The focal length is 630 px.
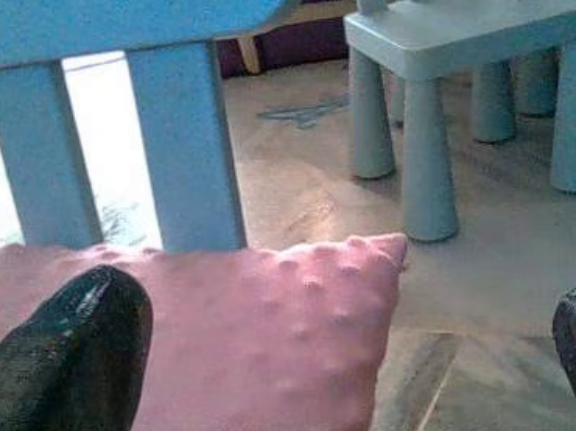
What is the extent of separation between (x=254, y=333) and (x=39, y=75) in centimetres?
19.0

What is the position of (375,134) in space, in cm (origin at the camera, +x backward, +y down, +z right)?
(-115.6, -14.4, 15.8)

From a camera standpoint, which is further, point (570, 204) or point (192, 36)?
point (570, 204)

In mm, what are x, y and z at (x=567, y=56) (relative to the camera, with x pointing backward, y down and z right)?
(-903, -223, 394)

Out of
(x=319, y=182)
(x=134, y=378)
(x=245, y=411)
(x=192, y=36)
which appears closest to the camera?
(x=134, y=378)

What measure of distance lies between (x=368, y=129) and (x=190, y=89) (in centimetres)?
84.9

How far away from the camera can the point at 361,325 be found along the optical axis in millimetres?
259

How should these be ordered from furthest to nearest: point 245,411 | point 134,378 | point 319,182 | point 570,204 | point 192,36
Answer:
point 319,182
point 570,204
point 192,36
point 245,411
point 134,378

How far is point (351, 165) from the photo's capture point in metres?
1.190

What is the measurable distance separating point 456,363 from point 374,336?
0.528 m

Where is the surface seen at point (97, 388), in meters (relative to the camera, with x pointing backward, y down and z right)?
(-0.079, 0.022, -0.024)

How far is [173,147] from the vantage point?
332 millimetres

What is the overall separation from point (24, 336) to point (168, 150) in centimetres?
26.3

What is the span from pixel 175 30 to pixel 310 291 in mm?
142

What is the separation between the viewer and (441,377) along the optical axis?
2.397 feet

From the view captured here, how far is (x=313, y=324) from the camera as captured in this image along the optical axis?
26.0 cm

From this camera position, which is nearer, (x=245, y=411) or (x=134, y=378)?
(x=134, y=378)

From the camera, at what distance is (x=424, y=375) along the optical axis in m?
0.738

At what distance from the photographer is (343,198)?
3.718 ft

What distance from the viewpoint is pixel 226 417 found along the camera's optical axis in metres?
0.228

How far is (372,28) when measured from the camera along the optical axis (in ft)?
3.131

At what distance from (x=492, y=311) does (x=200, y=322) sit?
0.598 metres
